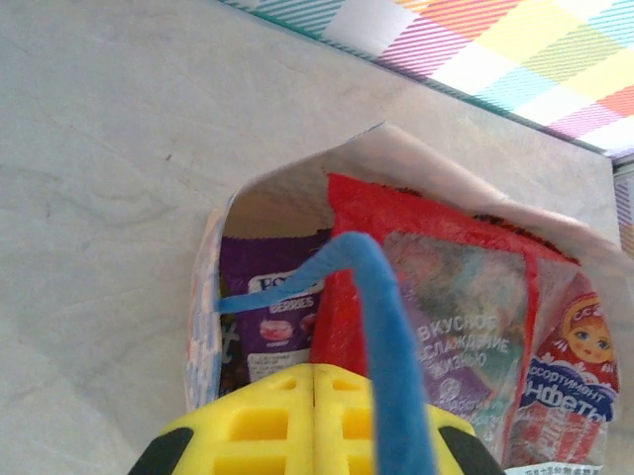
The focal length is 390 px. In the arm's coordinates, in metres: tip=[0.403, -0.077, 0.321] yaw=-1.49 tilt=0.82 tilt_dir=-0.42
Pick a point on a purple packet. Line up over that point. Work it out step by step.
Purple packet: at (275, 332)
Spot straight below the gripper: (163, 349)
Offset right in the image ≈ 0.032 m
Offset up in the image ≈ 0.013 m
Image right, in the arm's axes = (cos(yaw), sin(yaw)) = (cos(-1.49), sin(-1.49)) = (0.081, -0.997)
Image up, in the arm's axes = (-sin(yaw), cos(yaw)) = (0.997, 0.081)
Move = offset right × image right + offset up × image up = 0.032 × (0.081, -0.997) + 0.013 × (0.997, 0.081) = (0.016, -0.031) m
Goal = tip + move = (0.403, -0.077) + (0.016, -0.031) = (0.419, -0.108) m
Distance to move = √(0.016² + (-0.031)²) = 0.035 m
Already lined up (within 0.02 m)? 0.035 ≥ 0.02, so no
